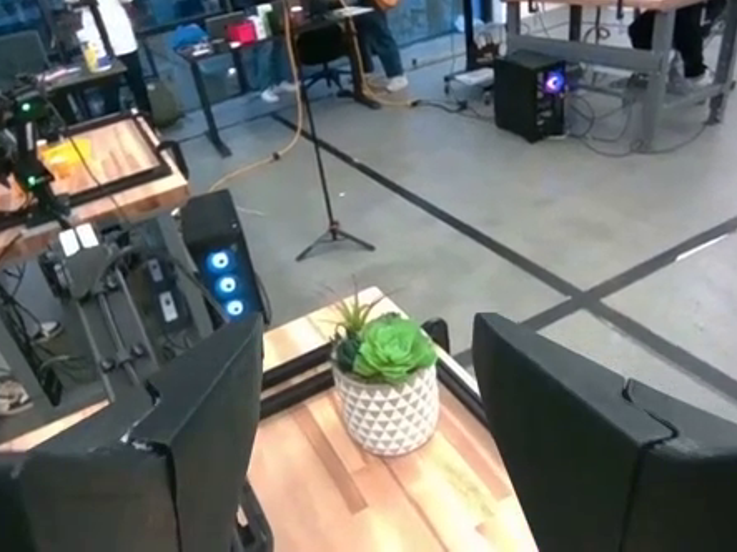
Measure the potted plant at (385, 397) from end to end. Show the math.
Real size ≈ 18.1 cm
Endpoints: (385, 315), (385, 454)
Size in the image = 454 − 315 = 139 px
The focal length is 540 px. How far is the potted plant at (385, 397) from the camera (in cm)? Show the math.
Depth = focal length × real size / size in the image = 540 × 18.1 / 139 = 70.3 cm
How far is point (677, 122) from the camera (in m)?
3.478
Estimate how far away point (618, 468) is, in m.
0.064
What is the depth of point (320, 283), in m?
2.669
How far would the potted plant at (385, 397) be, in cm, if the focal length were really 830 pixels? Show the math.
Depth = focal length × real size / size in the image = 830 × 18.1 / 139 = 108.1 cm
